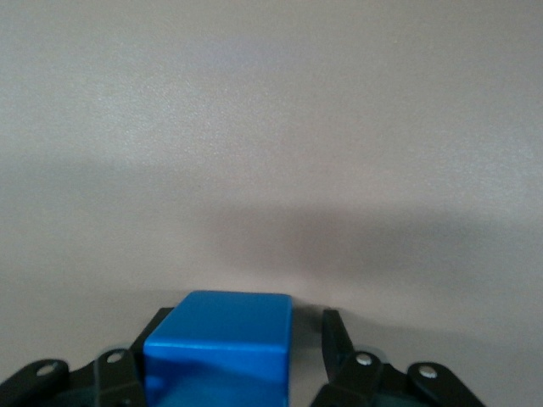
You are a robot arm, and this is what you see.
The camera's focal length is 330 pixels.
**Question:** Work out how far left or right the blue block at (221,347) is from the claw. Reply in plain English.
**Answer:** Roughly 0.7 cm to the left.

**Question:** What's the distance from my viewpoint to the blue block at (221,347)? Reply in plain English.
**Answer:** Depth: 11.2 cm.

